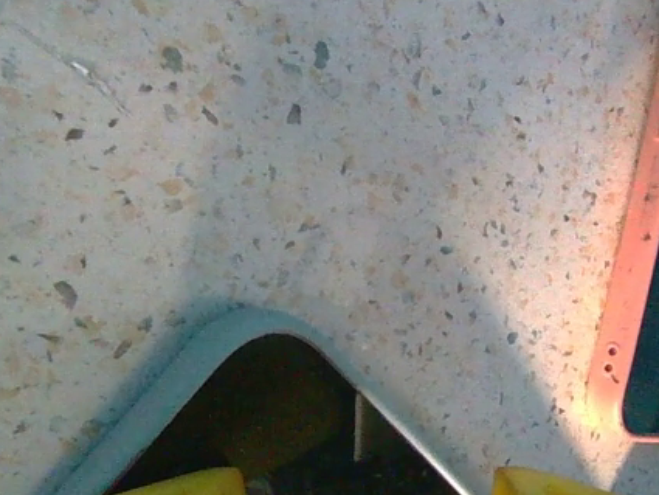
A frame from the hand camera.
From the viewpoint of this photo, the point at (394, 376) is 4.8 inches away.
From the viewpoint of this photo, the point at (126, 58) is 3.5 inches away.
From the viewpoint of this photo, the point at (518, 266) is 5.5 inches away.
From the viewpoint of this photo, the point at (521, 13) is 5.3 inches away.
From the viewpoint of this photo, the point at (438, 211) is 4.9 inches away.
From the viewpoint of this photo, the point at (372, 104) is 4.5 inches away.
